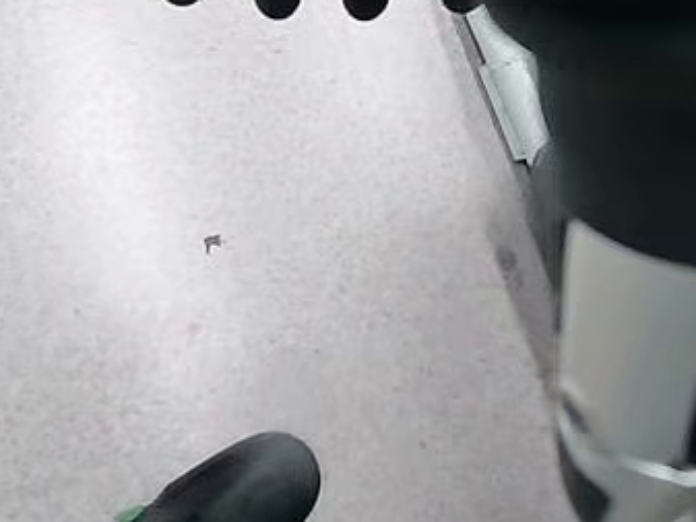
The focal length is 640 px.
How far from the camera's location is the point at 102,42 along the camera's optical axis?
529mm

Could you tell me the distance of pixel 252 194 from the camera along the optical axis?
535 mm

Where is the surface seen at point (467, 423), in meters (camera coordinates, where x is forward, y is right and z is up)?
(0.540, 0.097, -0.132)

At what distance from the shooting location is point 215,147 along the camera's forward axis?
0.536 meters

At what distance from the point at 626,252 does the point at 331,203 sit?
48.5 centimetres

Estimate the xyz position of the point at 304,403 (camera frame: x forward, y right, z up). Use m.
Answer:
(0.510, -0.034, -0.110)

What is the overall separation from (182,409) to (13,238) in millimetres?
180

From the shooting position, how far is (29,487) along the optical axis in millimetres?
449

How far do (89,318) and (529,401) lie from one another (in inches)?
14.25

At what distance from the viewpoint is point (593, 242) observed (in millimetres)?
73

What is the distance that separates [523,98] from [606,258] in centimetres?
56.1

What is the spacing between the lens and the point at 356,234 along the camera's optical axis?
0.551 meters

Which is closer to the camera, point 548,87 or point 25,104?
point 548,87

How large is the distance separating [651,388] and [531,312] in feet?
1.692

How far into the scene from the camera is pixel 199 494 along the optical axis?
44.9 centimetres

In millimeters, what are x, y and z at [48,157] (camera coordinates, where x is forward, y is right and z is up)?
(498, -234, 81)

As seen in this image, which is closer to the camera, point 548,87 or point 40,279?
point 548,87

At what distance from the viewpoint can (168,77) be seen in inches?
21.20

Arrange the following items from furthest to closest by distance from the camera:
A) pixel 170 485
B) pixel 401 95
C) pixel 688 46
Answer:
pixel 401 95 → pixel 170 485 → pixel 688 46

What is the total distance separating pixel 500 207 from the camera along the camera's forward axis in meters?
0.597

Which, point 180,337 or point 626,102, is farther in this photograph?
point 180,337

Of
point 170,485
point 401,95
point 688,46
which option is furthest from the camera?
point 401,95

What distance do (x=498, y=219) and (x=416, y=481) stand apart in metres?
0.238
